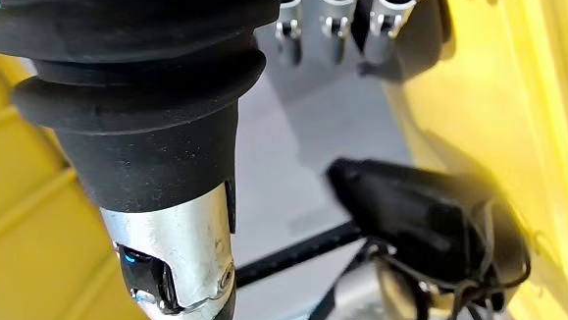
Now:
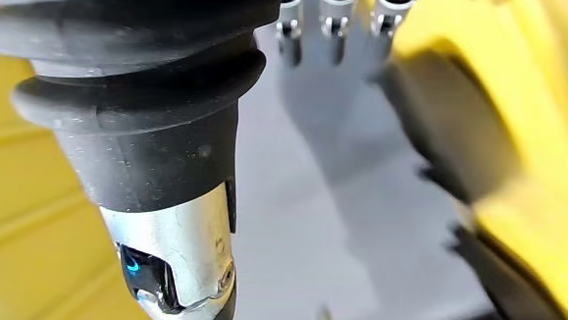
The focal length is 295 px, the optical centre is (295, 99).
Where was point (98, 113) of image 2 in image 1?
on the gripper
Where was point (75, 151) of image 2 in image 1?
on the gripper
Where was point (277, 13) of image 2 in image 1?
on the gripper
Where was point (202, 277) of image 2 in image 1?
on the gripper
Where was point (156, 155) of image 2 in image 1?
on the gripper
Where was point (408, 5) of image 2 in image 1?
on the gripper
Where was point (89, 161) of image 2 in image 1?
on the gripper
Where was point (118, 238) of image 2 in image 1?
on the gripper
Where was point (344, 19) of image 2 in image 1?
on the gripper
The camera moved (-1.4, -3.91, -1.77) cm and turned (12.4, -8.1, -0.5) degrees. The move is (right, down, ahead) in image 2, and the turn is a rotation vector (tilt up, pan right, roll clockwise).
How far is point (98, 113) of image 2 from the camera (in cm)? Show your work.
Same point in image 1: it moves with the camera, so can't triangulate
Depth ≈ 5.2 cm
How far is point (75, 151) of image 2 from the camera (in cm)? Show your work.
Same point in image 1: it moves with the camera, so can't triangulate
Depth ≈ 6.4 cm
